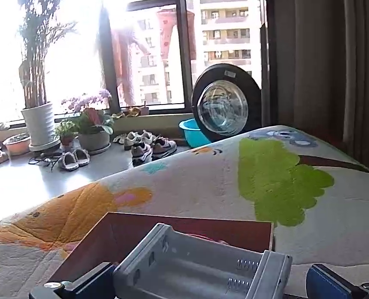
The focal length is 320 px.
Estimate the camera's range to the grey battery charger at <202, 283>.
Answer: The grey battery charger at <202, 283> sits about 0.12 meters away.
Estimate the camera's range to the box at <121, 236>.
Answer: The box at <121, 236> sits about 0.37 meters away.
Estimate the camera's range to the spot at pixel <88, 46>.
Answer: The spot at pixel <88, 46> sits about 2.75 meters away.
